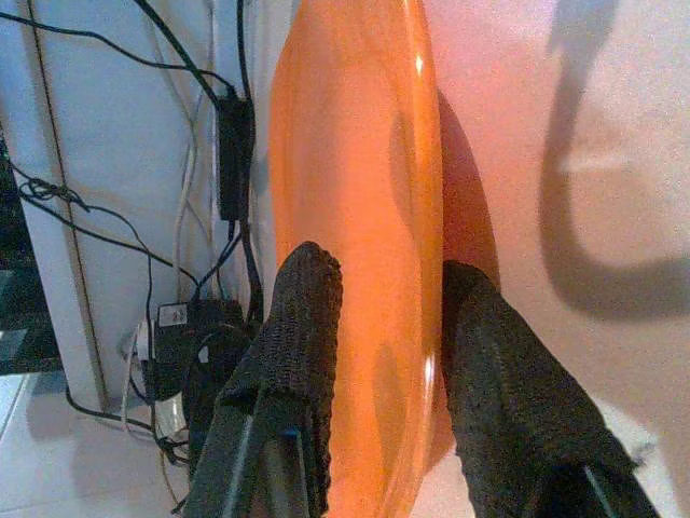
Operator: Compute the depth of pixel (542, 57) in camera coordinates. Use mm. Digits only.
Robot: 89
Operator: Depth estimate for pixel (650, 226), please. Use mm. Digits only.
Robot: 72
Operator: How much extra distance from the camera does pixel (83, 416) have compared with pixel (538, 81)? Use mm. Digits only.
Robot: 578
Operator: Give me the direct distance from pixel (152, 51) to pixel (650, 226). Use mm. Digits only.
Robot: 489
